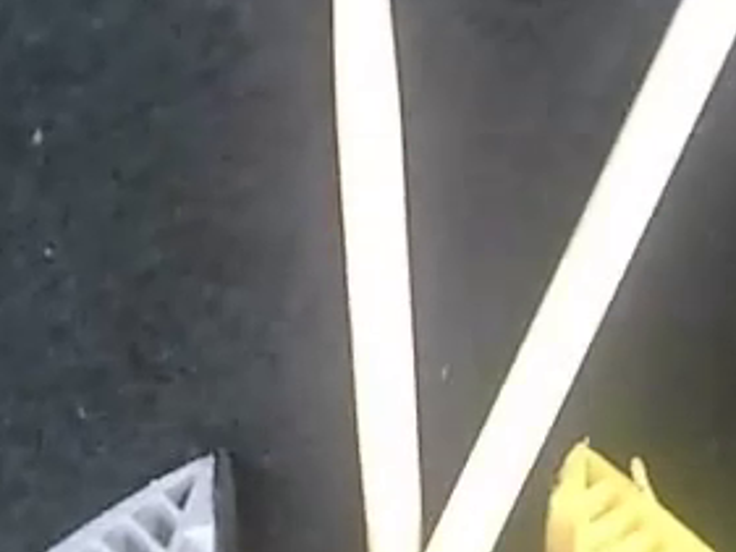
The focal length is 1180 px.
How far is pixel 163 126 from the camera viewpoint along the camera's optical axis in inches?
4.62

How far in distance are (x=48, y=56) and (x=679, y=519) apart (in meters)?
0.087

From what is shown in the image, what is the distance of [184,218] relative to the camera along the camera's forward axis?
0.120 meters

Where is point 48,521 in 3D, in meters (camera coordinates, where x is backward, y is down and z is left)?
(-0.125, 0.026, 0.034)

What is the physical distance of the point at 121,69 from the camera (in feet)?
0.378

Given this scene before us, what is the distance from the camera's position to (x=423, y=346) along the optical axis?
5.08 inches

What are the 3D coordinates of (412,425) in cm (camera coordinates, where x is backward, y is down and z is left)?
(-13.1, 1.7, -0.5)

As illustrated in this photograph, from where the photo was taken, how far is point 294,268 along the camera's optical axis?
0.407 ft

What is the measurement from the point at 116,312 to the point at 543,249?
4.6cm

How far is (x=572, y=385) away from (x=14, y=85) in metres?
0.067

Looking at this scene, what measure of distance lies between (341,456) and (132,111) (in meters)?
0.044

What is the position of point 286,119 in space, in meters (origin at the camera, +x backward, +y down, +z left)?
(-0.120, -0.016, 0.008)

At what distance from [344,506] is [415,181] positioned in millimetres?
37

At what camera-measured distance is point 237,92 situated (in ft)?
0.387

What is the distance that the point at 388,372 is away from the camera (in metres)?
0.129

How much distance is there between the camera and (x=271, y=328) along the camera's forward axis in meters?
0.125

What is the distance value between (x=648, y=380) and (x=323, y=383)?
0.121 ft

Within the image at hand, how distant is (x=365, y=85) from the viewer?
121 mm
